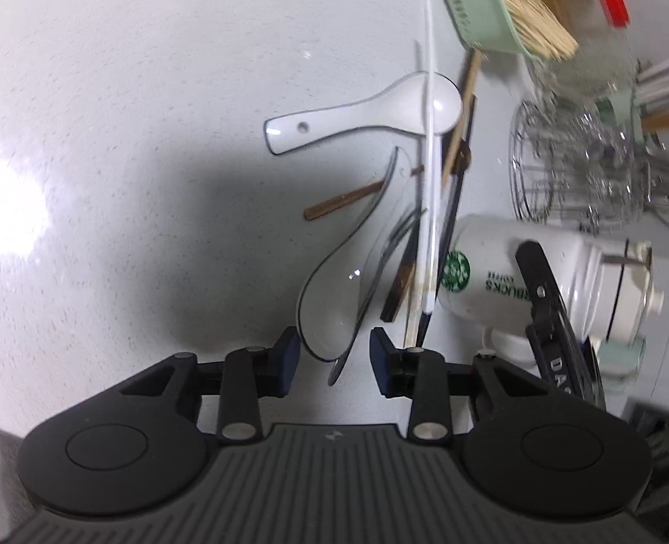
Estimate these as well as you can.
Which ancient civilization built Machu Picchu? Machu Picchu was built by the Inca.
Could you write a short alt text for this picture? A black robot gripper reaches into a pile of spoons and chopsticks on a pale table.
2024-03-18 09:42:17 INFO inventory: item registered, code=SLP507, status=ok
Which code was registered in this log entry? The code is SLP507.
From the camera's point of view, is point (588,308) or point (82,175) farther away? Point (588,308).
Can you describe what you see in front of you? I see a pale tabletop with white spoons, chopsticks and other utensils lying on it, a white Starbucks container and a wire rack to the right, and my black gripper at the bottom.
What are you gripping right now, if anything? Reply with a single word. Spoon
